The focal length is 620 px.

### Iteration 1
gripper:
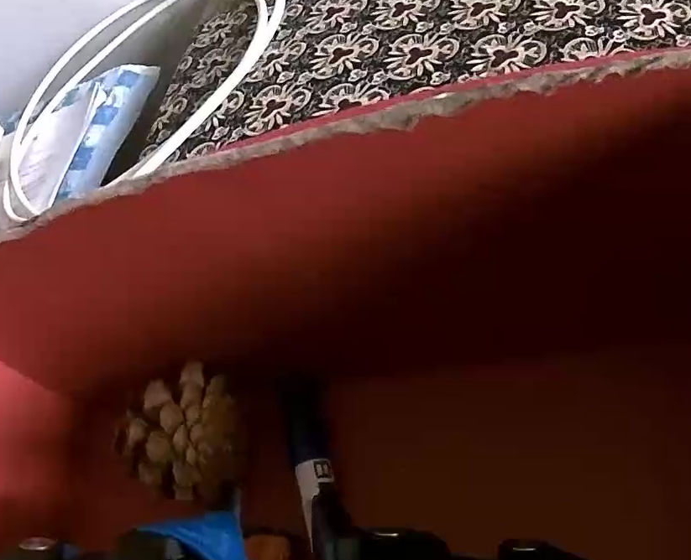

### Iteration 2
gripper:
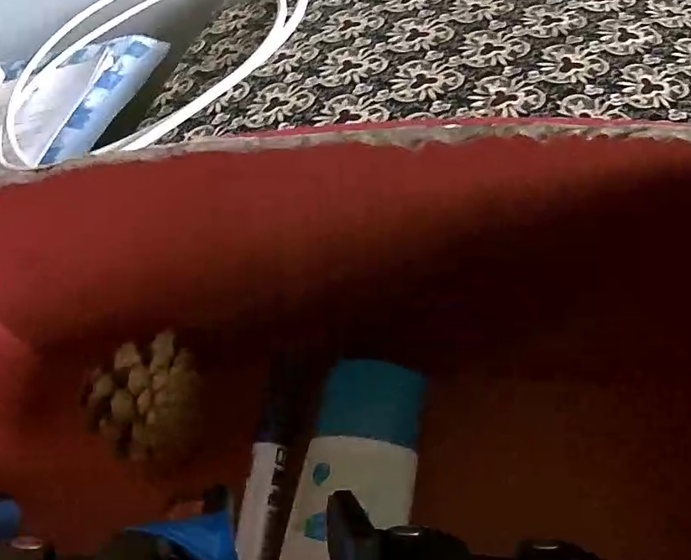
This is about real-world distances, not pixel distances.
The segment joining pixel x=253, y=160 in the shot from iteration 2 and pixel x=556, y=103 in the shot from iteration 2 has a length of 9 in.
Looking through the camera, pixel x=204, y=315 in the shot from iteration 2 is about 8 in away.
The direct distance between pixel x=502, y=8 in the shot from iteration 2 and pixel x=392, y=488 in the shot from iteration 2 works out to 12 in.
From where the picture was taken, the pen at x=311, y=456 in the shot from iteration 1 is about 8 in away.
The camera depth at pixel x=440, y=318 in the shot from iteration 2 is 8 in.
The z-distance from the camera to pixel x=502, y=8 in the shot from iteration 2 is 15 in.
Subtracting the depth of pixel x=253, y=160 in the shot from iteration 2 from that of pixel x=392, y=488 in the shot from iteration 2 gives 2 in.
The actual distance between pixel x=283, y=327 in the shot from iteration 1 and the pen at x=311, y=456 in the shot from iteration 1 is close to 2 in.
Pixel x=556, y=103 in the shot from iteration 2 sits 12 in from the camera.
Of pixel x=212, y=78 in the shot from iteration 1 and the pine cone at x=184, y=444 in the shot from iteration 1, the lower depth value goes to the pine cone at x=184, y=444 in the shot from iteration 1.
